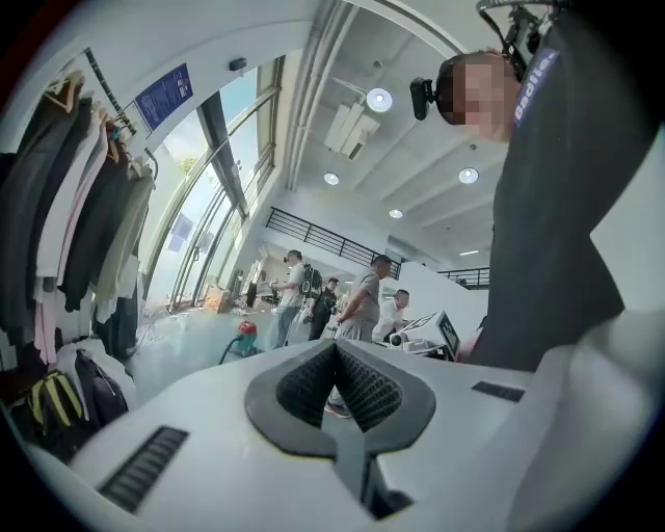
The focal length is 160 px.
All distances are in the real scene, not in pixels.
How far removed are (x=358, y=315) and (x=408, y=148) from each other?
544.7cm

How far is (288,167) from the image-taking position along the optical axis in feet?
16.00

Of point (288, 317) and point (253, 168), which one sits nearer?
point (288, 317)

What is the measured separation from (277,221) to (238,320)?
3832 mm

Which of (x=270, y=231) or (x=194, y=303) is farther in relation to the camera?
(x=270, y=231)

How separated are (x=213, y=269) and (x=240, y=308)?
5.076ft

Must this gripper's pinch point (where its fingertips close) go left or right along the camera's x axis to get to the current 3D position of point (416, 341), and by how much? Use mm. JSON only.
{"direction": "right", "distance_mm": 115}

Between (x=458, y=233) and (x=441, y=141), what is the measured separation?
15.353 ft

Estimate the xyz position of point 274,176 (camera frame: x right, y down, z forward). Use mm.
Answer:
(-1870, -2860, 4611)

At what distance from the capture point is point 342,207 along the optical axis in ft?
21.84

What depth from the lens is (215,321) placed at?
2.60 metres

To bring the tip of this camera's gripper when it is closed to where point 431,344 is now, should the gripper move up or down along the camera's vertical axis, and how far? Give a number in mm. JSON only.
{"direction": "down", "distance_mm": 63}

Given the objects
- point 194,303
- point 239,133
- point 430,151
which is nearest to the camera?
point 239,133

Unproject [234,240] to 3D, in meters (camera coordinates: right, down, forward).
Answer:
(-2.723, -0.629, 3.959)

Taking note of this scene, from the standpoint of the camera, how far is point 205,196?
203.7cm

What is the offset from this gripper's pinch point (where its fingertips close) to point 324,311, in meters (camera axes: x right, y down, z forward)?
(-0.148, 0.894, 2.890)

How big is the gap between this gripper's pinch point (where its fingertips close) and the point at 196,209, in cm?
295.0

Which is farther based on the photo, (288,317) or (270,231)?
(270,231)

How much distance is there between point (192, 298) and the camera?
2580mm

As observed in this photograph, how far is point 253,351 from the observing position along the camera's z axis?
75.23 inches

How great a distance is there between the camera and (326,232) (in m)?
6.32

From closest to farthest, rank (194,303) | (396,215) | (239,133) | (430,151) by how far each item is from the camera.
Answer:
(239,133)
(194,303)
(430,151)
(396,215)

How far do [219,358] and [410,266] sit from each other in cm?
684.3

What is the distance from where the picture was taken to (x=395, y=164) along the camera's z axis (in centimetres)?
490.0

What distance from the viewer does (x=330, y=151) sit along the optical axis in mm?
4874

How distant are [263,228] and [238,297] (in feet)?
8.60

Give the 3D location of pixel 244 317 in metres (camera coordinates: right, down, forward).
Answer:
(-2.295, 1.438, 3.711)
